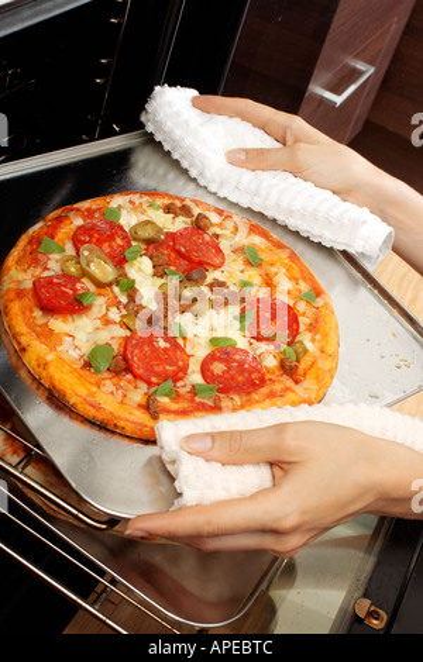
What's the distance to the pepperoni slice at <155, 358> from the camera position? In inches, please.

32.2

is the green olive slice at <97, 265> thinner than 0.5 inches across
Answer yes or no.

no

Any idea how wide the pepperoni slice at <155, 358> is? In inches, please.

2.0

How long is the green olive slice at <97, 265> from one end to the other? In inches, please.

1.5

